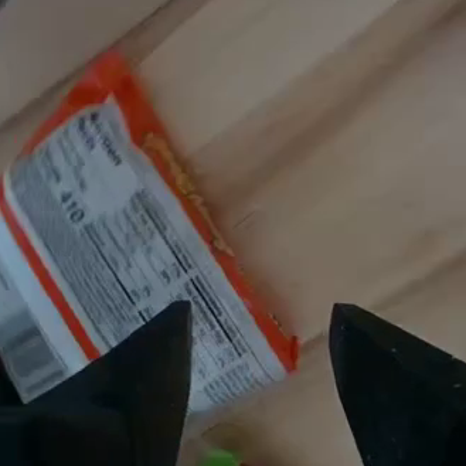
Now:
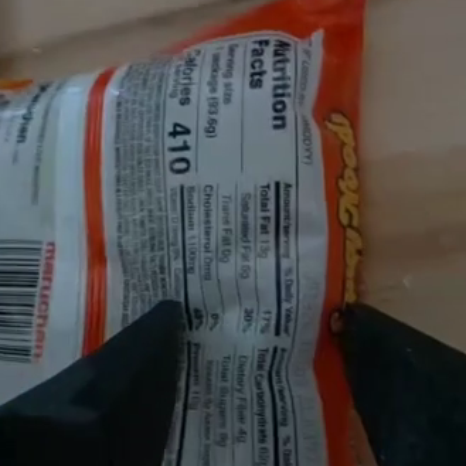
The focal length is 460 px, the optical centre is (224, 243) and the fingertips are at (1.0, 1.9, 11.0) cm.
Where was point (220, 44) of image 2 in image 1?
[57, 132]
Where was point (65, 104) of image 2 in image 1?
out of view
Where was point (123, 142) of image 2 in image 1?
[37, 220]
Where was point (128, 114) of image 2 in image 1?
[30, 202]
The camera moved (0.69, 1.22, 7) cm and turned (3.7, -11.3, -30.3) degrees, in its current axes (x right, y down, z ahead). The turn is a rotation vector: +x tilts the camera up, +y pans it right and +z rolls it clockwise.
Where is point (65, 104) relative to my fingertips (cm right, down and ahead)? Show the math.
Match in image 1: out of view, so can't triangulate
Depth ~ 12.3 cm
Right of the camera = (x - centre x) * depth / focal length = (65 - 224) * 12.3 / 460 = -4.3 cm
Down from the camera = (y - centre y) * depth / focal length = (104 - 243) * 12.3 / 460 = -3.7 cm
Offset = (right, down, depth) - fingertips = (-4.3, -3.7, 12.3) - (1.0, 1.9, 11.0) = (-5.3, -5.6, 1.3) cm
Between the fingers? no
